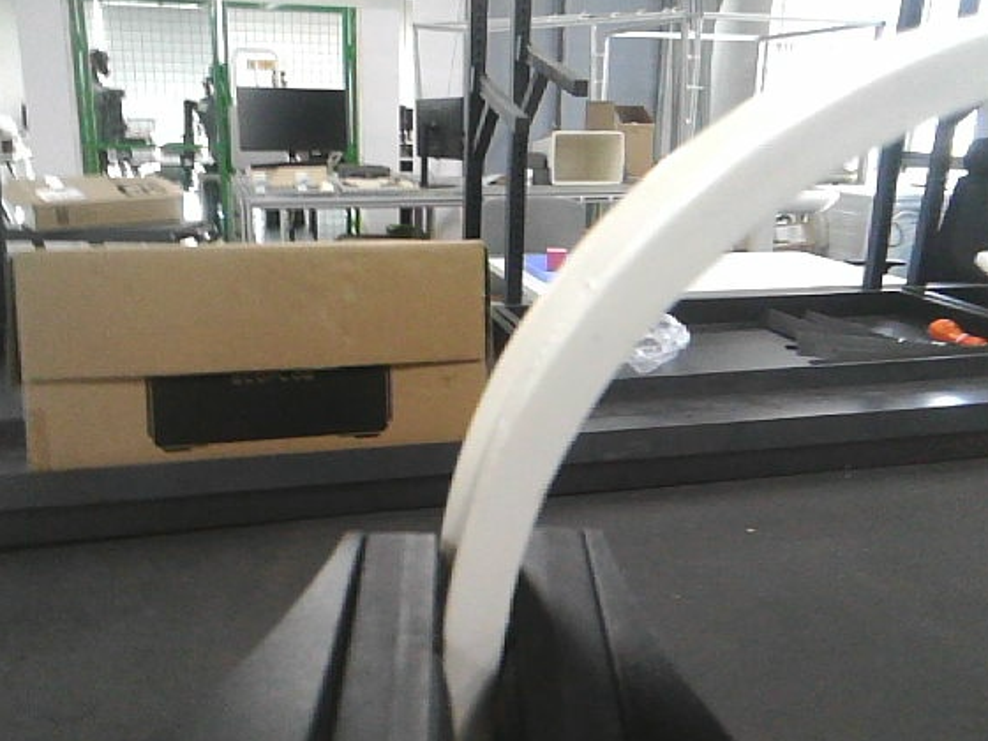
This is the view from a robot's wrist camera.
> How much does the brown carton measure along its longest side, in inches? Number only.
18.0
> Depth reading at the PVC pipe, in inches? Number only.
3.4
> how wide would u say the brown carton is
Measure in inches. Number only.
8.6
